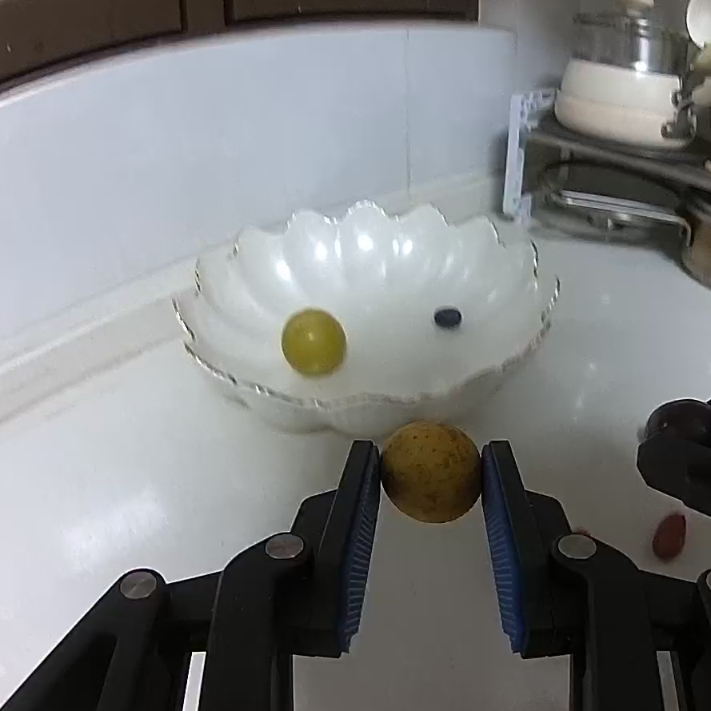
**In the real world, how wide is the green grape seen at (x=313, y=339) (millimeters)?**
About 47 millimeters

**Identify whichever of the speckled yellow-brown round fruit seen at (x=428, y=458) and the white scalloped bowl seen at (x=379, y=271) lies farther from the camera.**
The white scalloped bowl

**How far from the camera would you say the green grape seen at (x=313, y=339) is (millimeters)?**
About 341 millimeters

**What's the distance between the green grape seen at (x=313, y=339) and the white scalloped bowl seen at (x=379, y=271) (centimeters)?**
About 14.9 centimeters

